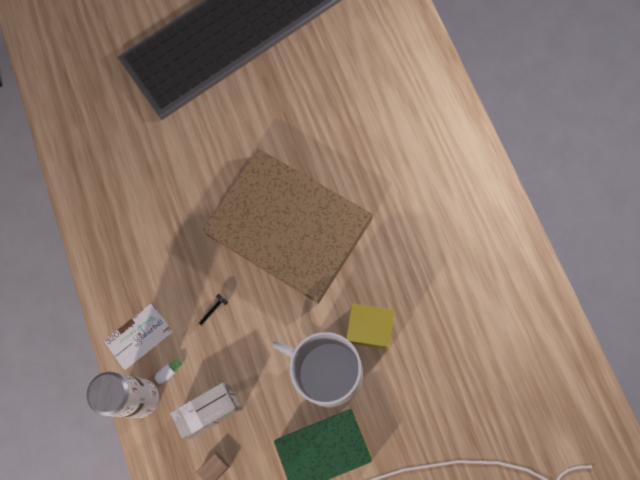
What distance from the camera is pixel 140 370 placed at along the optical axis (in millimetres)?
1022

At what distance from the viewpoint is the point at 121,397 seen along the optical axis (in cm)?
88.0

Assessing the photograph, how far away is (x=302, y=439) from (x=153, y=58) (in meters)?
0.62

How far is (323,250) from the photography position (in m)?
1.02

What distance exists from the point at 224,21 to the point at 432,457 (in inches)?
28.34

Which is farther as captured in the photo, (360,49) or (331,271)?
(360,49)

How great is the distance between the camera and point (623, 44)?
5.911 ft

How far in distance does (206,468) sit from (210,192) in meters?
0.39

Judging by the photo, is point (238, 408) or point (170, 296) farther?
point (170, 296)

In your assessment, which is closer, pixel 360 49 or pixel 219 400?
pixel 219 400

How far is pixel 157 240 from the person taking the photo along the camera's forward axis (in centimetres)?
107.0

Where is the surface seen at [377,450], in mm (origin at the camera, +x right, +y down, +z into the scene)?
(77, 281, 968)

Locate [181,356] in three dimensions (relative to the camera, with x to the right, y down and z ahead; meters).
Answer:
(-0.195, 0.164, 1.022)

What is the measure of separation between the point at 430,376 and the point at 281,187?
1.109ft

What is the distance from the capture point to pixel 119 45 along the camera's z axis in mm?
1160

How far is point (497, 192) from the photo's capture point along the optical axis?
41.21 inches

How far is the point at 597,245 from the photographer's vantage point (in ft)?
5.50
